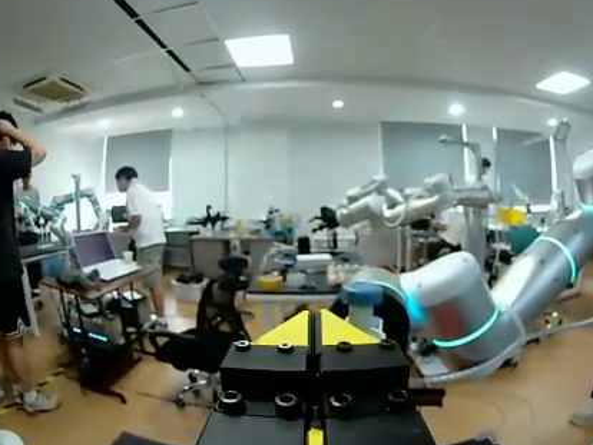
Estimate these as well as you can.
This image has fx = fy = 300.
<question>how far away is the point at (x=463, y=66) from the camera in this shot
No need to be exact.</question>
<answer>265 cm</answer>
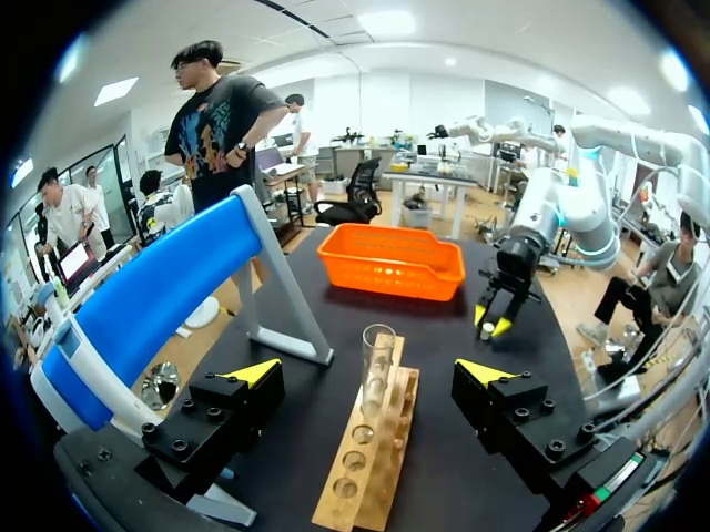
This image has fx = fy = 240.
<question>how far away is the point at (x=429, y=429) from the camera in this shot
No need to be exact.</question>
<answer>26 cm</answer>
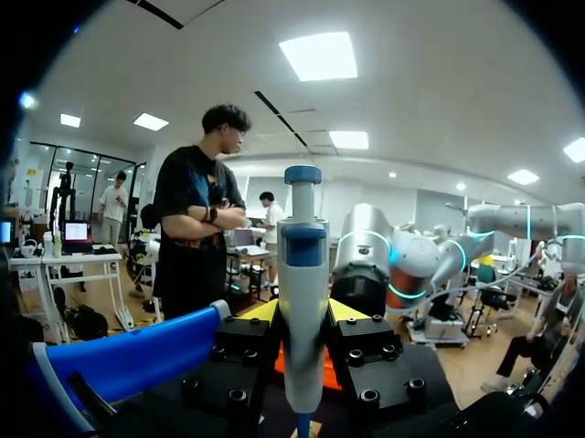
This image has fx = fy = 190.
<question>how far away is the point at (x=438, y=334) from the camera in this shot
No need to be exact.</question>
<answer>146 cm</answer>
